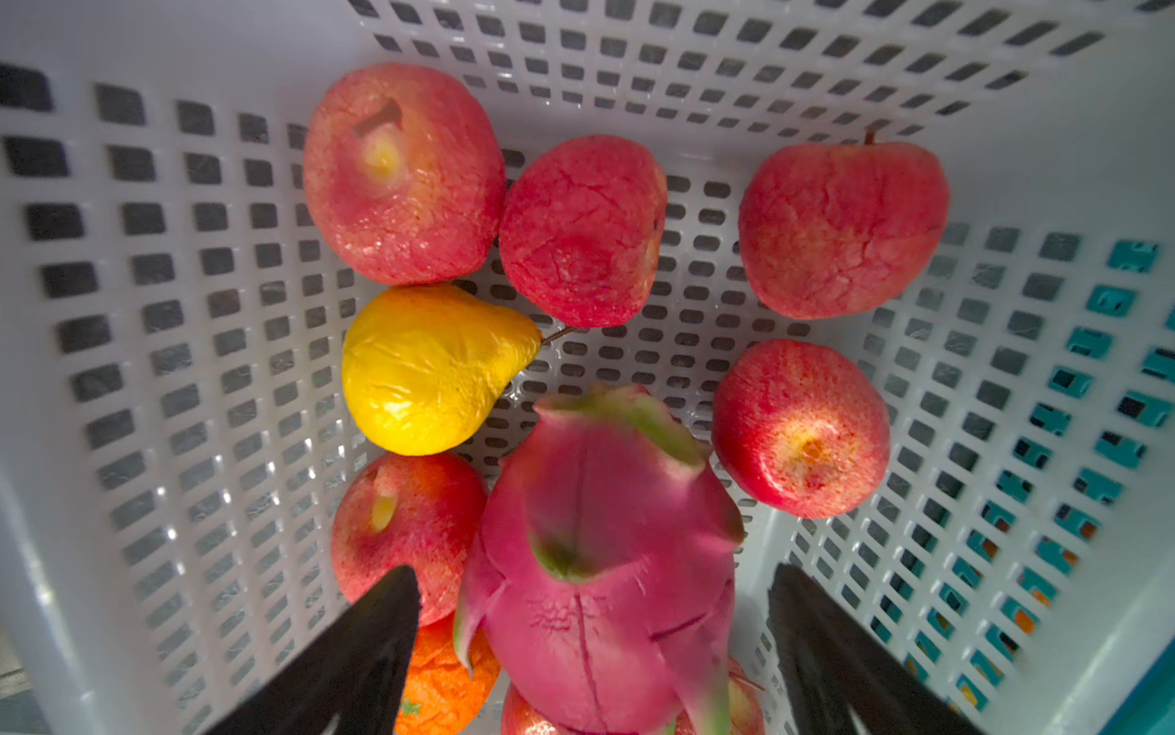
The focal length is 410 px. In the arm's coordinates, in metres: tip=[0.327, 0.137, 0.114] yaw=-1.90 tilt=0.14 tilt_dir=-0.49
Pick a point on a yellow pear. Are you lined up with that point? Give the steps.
Yellow pear: pixel (426, 369)
Where the gripper would land: (587, 542)
Gap right in the picture ≈ -0.047 m
Gap up in the picture ≈ 0.035 m
Picture right, in the arm's axes = (cos(yaw), sin(yaw)) = (cos(-1.90), sin(-1.90)) = (-0.323, -0.946)
Picture up, in the arm's axes = (-sin(yaw), cos(yaw)) = (0.946, -0.323)
Move = gap right * picture right + gap up * picture up = -0.047 * (-0.323, -0.946) + 0.035 * (0.946, -0.323) = (0.048, 0.033) m
Target = tip + move = (0.327, 0.137) + (0.048, 0.033) = (0.375, 0.170) m
Distance to move = sqrt(0.048^2 + 0.033^2) = 0.058 m
Lined up (within 0.02 m)? 0.058 >= 0.02, so no
